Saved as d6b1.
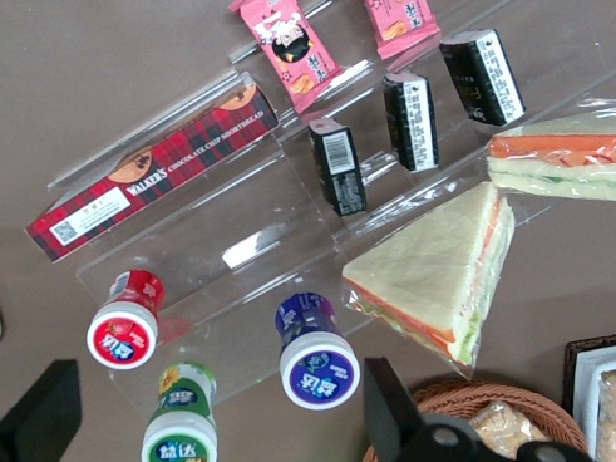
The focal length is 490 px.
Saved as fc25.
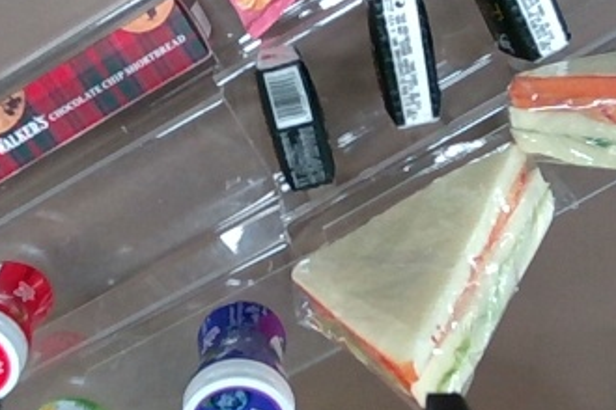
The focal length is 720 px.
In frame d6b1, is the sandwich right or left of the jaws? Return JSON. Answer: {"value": "right"}
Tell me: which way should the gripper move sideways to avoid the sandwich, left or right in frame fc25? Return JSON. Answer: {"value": "left"}
